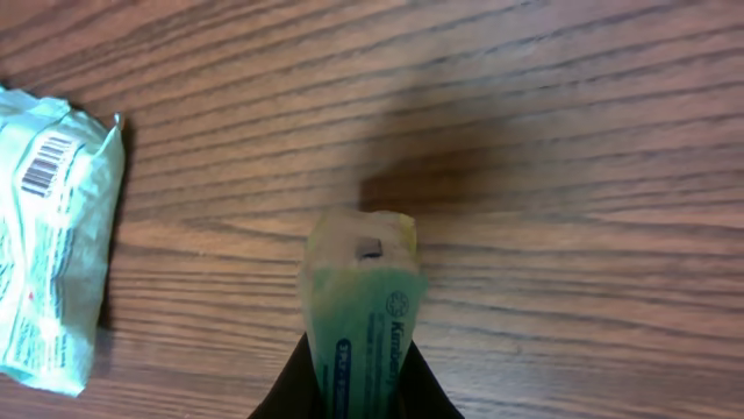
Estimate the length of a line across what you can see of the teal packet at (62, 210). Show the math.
Real size ≈ 12.8 cm
Edge pixels: (62, 100), (62, 392)
Apparent size = 392 - 100 = 292 px
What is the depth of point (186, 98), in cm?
14.8
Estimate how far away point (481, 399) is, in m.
0.146
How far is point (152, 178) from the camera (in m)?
0.159
